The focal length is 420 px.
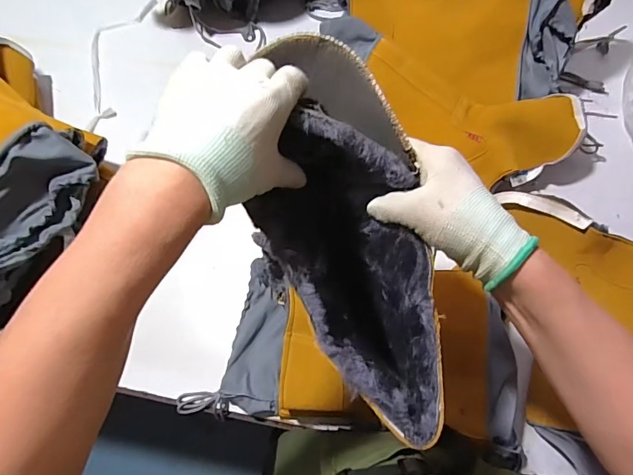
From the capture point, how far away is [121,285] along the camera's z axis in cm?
22.2

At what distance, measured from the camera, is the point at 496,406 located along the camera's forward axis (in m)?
0.493

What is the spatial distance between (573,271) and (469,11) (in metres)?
0.426

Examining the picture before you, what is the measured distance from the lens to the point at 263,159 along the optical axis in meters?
0.271

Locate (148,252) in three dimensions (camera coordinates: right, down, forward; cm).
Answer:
(-8.7, 0.8, 22.4)

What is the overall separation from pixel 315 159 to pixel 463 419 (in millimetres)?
367

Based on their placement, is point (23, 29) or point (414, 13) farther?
point (23, 29)

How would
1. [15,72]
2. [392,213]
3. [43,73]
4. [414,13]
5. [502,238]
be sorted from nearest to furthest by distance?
[502,238]
[392,213]
[414,13]
[15,72]
[43,73]

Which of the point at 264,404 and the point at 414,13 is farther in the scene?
the point at 414,13

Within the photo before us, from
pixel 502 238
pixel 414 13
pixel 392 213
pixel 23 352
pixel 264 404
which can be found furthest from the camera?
pixel 414 13

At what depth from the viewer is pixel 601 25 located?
2.652 ft

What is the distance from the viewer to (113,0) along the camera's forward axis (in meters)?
0.971

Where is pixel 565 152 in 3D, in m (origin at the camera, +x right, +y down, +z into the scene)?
(0.380, -0.130, 0.609)

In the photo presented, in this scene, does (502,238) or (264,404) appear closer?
(502,238)

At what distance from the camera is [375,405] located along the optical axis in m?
0.278

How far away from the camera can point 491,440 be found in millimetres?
482

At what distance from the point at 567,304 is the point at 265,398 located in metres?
0.443

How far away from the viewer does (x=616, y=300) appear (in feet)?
1.844

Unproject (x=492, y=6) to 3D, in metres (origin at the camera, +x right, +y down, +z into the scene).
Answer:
(0.272, -0.356, 0.623)

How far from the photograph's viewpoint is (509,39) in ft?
2.071

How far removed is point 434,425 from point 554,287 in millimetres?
119

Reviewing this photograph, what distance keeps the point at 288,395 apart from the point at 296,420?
0.087 metres

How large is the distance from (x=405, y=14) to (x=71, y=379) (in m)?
0.667
